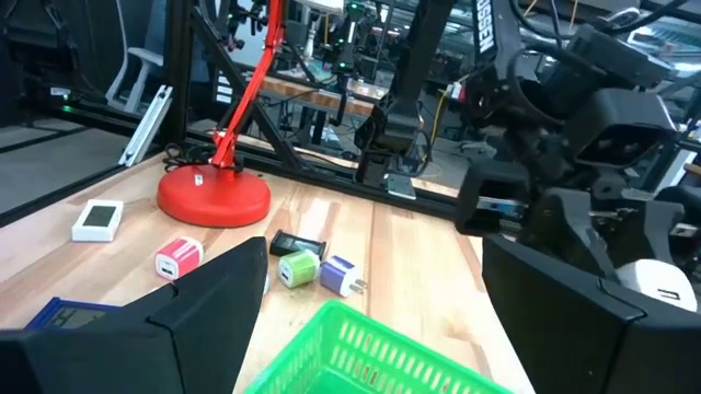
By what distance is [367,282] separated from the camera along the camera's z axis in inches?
16.26

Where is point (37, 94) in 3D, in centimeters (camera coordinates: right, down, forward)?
(-54.5, -17.3, 61.9)

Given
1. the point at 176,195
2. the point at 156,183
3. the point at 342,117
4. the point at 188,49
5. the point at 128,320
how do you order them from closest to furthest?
the point at 128,320 < the point at 176,195 < the point at 156,183 < the point at 188,49 < the point at 342,117

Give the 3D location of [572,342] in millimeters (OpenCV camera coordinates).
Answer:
(44, 30, 70)

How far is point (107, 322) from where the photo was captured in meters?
0.060

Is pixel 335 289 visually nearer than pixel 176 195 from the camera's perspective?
Yes

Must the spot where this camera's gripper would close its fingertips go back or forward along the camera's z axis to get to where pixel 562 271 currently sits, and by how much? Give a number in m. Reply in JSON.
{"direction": "back", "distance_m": 0.031}

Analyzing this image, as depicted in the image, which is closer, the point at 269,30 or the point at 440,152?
the point at 269,30

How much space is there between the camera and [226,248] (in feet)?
1.340

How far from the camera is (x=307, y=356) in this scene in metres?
0.253

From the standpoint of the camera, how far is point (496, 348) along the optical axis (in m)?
0.363

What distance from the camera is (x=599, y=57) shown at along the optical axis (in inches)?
10.72

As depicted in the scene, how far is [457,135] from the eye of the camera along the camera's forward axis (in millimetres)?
4788

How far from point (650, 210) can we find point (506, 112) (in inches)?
5.85

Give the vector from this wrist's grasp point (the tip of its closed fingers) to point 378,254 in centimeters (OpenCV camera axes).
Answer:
(2.9, 6.3, 36.9)

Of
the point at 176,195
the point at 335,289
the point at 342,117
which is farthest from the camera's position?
the point at 342,117

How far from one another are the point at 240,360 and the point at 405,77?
0.518 meters

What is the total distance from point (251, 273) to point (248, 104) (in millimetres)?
461

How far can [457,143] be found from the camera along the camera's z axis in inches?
189.35

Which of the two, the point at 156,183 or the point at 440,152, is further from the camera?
the point at 440,152

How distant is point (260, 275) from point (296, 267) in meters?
0.275

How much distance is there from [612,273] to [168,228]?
423mm

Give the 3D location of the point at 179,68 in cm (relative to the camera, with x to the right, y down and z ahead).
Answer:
(-27.7, -20.4, 57.8)

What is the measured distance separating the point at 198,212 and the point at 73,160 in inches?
88.53

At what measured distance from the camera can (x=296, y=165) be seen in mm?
629

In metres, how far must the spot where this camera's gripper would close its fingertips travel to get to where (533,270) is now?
0.043

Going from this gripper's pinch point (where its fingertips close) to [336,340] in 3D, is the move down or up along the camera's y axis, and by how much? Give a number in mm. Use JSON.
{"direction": "down", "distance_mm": 98}
